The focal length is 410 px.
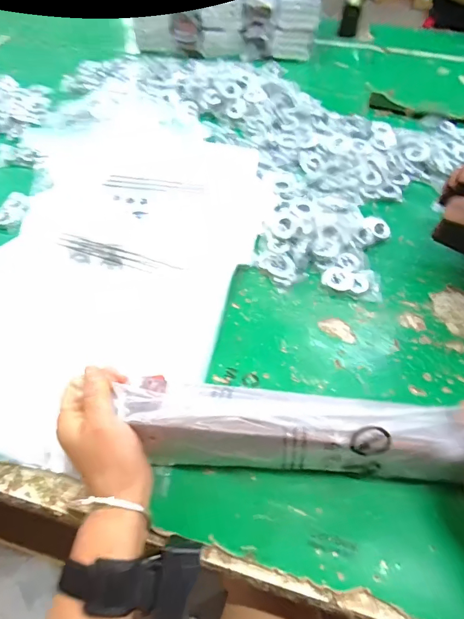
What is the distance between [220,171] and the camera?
664mm

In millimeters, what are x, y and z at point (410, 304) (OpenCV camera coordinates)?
(226, -6, 521)

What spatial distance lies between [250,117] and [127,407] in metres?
0.589

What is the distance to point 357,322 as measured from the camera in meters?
0.503

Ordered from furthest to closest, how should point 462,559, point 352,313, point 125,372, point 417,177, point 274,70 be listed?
point 274,70 > point 417,177 > point 352,313 > point 125,372 > point 462,559

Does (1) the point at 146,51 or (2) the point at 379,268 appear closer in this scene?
(2) the point at 379,268

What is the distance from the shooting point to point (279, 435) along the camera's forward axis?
1.110 ft

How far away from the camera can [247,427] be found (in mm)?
341

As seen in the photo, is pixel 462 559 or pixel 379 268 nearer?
pixel 462 559

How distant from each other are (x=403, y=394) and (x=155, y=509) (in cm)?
28.4

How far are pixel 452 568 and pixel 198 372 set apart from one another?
29.6 centimetres

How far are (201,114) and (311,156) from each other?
22.4 centimetres

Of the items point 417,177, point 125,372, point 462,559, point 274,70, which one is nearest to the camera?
point 462,559

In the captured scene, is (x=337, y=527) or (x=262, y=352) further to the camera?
(x=262, y=352)

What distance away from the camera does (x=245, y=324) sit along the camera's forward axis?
502 millimetres

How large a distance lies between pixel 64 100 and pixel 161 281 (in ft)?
1.673

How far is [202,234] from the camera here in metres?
0.571

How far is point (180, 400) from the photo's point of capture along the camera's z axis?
1.165ft

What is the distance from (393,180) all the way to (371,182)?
36 mm

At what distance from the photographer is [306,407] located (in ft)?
1.156

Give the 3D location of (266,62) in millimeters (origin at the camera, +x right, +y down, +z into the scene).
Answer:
(72, -507, 863)

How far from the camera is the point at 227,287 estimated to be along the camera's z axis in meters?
0.519

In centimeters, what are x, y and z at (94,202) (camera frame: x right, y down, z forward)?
(-19.8, -15.3, 59.9)
